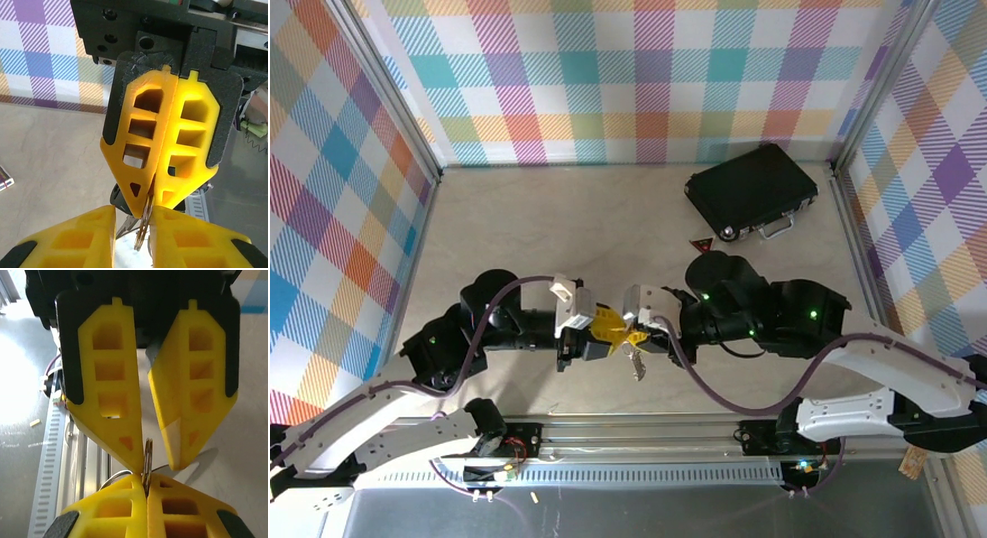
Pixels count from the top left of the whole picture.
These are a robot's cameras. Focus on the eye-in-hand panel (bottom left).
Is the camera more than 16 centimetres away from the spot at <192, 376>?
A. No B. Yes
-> A. No
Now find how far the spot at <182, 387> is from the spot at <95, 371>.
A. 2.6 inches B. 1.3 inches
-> B. 1.3 inches
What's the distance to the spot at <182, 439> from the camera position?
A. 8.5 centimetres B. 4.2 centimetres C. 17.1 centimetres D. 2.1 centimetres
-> A. 8.5 centimetres
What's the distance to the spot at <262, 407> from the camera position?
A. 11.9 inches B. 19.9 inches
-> B. 19.9 inches
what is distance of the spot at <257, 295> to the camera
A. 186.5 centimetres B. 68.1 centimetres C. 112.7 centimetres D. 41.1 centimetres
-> B. 68.1 centimetres
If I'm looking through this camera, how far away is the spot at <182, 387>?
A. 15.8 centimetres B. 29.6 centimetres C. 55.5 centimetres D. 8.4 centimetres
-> D. 8.4 centimetres
